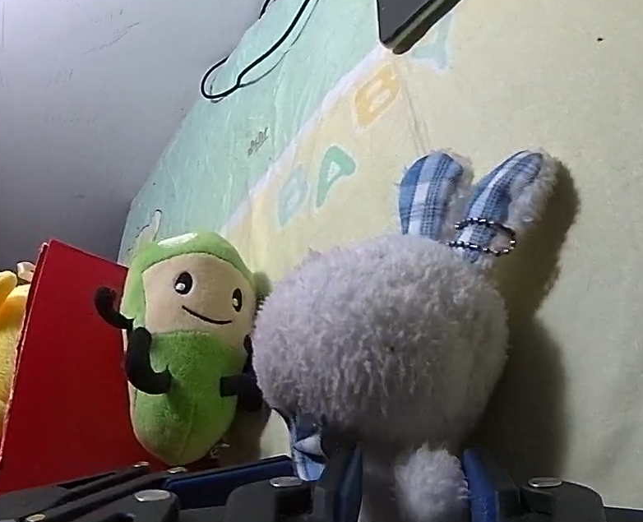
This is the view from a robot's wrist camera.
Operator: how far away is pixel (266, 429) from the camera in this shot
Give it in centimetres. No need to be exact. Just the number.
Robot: 31
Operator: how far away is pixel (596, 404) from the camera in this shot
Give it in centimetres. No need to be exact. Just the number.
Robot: 16
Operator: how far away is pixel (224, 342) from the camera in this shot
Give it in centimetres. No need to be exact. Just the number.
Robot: 32
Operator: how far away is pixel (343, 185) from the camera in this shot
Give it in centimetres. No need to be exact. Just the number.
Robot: 33
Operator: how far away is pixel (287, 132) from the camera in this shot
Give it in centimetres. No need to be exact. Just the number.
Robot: 43
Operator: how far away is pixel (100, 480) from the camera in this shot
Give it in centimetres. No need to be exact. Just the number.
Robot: 22
